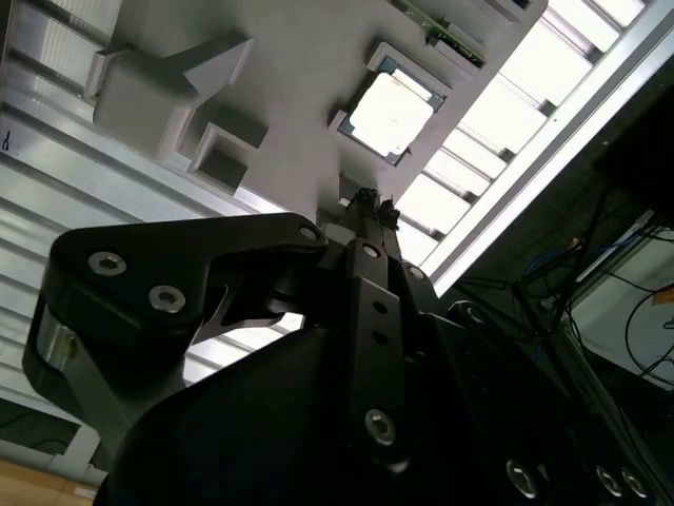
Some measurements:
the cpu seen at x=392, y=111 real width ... 4.4 centimeters
